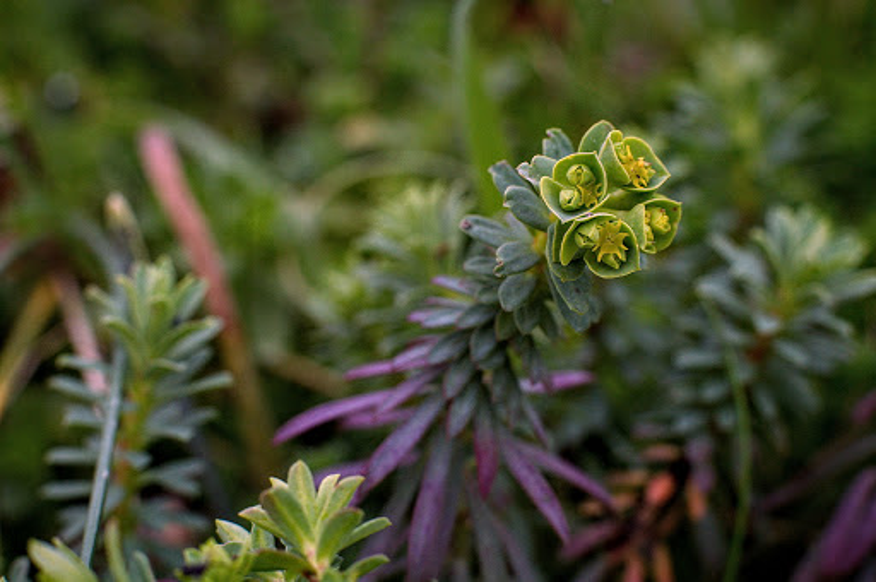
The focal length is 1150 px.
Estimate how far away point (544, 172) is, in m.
0.130
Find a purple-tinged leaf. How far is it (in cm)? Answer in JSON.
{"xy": [327, 415], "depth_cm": 15.0}
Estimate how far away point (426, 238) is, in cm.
17.4
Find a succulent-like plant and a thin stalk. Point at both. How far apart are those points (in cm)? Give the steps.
Succulent-like plant: at (144, 401), depth ≈ 15.9 cm
Thin stalk: at (105, 456), depth ≈ 14.5 cm
Difference in the image plane ≈ 0.6 cm
Depth difference = 15.9 - 14.5 = 1.4 cm
Total distance = √(difference in the image plane² + depth difference²) = √(0.6² + 1.4²) = 1.5 cm
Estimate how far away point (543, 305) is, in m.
0.140
